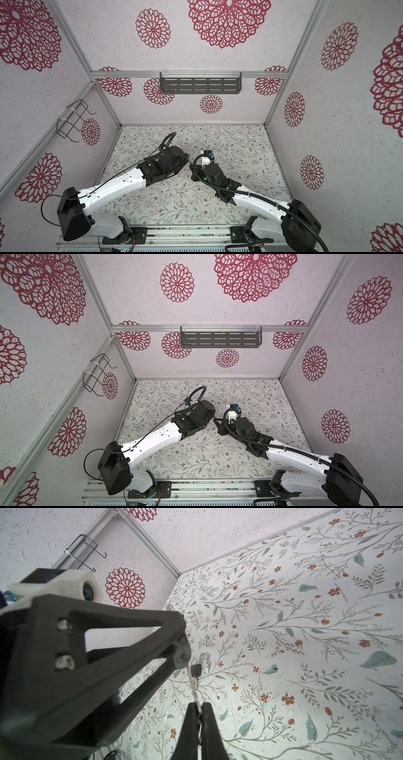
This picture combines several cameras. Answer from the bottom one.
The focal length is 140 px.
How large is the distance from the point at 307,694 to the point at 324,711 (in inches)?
1.01

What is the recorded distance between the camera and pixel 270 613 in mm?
319

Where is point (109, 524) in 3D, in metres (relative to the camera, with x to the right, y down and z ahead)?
(-0.380, -0.414, 0.590)

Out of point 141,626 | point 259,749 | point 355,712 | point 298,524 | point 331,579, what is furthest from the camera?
point 298,524

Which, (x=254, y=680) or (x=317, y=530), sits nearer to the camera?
(x=254, y=680)

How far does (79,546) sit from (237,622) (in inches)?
23.77

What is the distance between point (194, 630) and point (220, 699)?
0.221 meters

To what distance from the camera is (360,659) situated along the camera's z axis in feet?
0.645

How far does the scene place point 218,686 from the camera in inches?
12.21

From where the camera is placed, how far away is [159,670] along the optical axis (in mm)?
111

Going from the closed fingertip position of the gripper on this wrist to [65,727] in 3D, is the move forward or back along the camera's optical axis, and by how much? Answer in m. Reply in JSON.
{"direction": "back", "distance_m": 0.039}

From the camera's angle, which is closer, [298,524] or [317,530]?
[317,530]

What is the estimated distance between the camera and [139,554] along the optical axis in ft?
2.255

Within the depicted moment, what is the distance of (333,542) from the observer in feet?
1.003

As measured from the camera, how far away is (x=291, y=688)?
0.229 meters

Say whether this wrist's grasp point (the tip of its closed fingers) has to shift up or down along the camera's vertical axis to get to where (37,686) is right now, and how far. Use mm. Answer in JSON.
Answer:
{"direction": "up", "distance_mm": 32}

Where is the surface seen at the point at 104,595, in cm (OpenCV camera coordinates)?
(-39.9, -13.7, 58.7)

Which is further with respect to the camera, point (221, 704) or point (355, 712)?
point (221, 704)

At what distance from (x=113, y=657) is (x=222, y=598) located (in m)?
0.413

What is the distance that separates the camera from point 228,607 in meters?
0.411

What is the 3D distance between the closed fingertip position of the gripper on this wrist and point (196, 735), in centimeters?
2.7

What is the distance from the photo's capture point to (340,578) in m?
0.263

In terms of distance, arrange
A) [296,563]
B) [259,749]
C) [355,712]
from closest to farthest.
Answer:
[355,712]
[259,749]
[296,563]

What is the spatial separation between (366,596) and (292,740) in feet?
0.785

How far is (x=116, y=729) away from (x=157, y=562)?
794mm

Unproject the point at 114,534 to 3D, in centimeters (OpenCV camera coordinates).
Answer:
(-36.8, -38.7, 60.5)

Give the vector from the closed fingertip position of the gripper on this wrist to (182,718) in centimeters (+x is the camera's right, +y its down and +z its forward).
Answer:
(-3.9, 14.1, 23.3)
